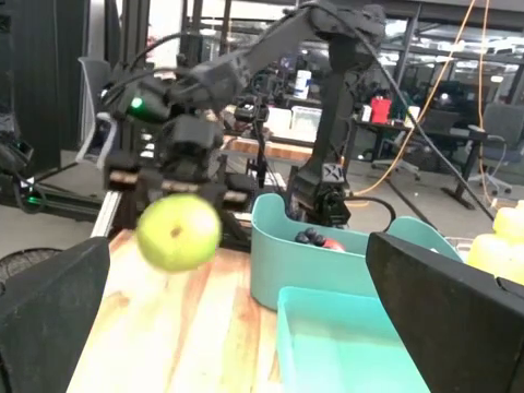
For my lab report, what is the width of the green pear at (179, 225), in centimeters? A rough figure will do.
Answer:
~8 cm
